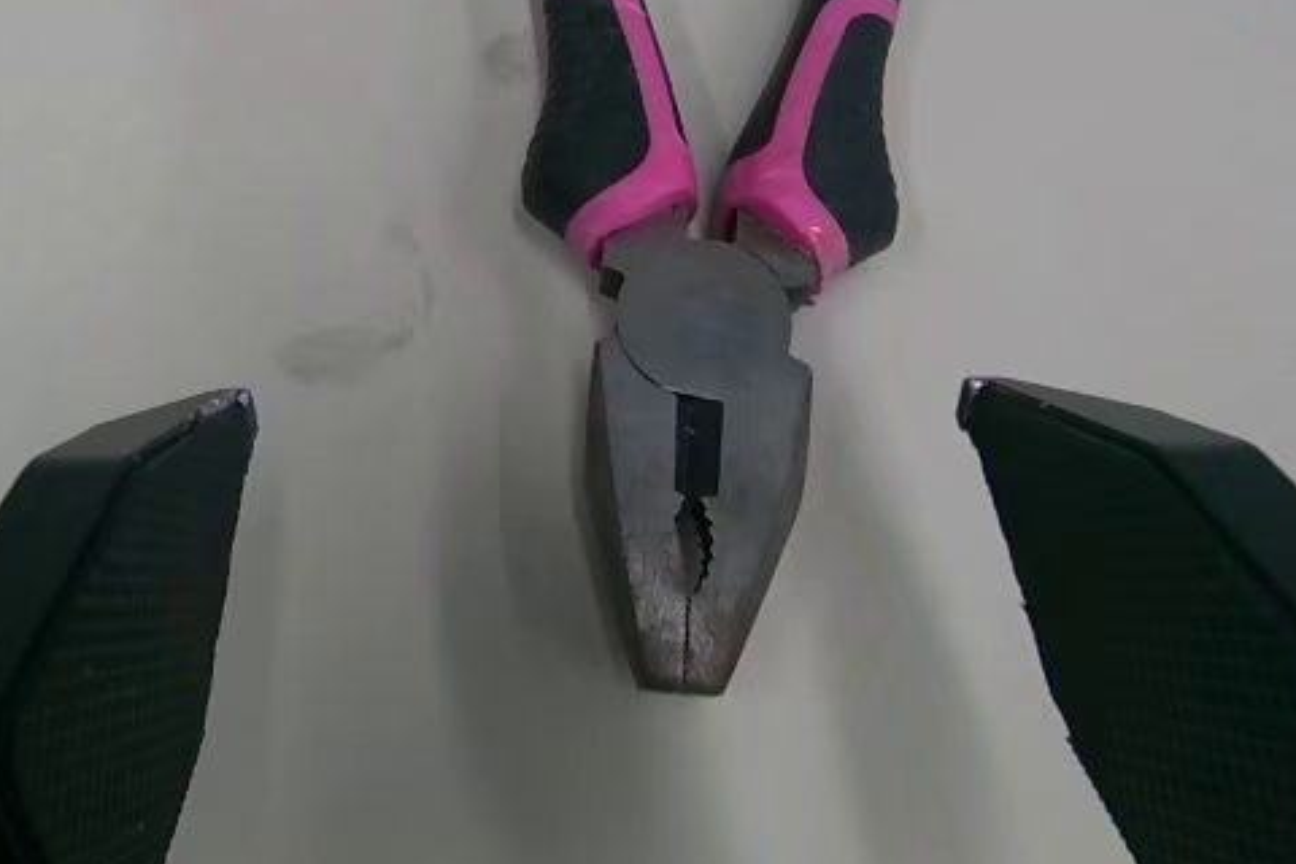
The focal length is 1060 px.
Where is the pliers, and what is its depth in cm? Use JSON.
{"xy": [700, 395], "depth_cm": 12.7}
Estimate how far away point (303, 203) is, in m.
0.15
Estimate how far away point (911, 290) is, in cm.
14.3
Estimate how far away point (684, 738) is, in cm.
12.2
